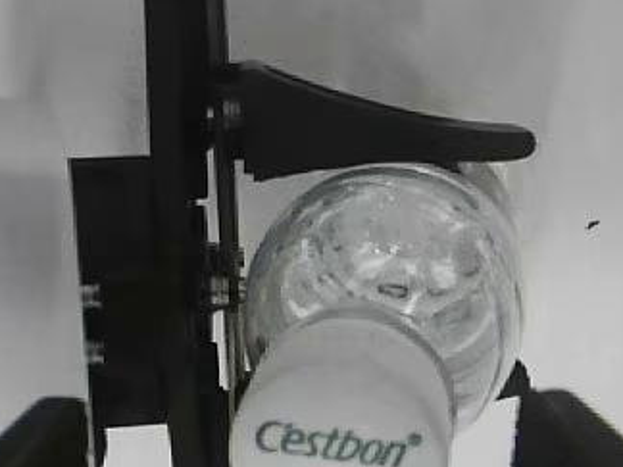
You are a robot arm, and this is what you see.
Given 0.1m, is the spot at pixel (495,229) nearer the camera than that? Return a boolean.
False

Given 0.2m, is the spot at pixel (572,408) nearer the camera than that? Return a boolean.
True

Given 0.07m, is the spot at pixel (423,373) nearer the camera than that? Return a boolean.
False

